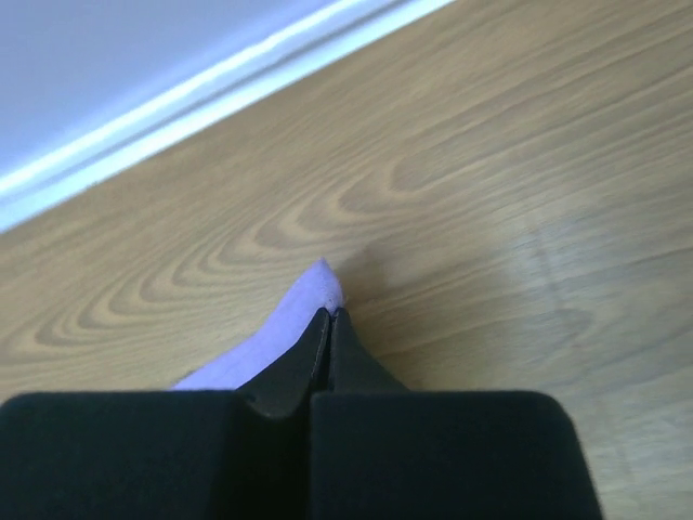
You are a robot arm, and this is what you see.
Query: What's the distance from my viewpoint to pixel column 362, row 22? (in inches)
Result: 7
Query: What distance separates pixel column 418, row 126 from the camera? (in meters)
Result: 0.17
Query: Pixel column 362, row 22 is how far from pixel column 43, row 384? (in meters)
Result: 0.24
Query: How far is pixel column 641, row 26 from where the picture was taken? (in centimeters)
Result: 15
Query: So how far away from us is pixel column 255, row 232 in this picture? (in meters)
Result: 0.19
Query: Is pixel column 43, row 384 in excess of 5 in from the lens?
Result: yes
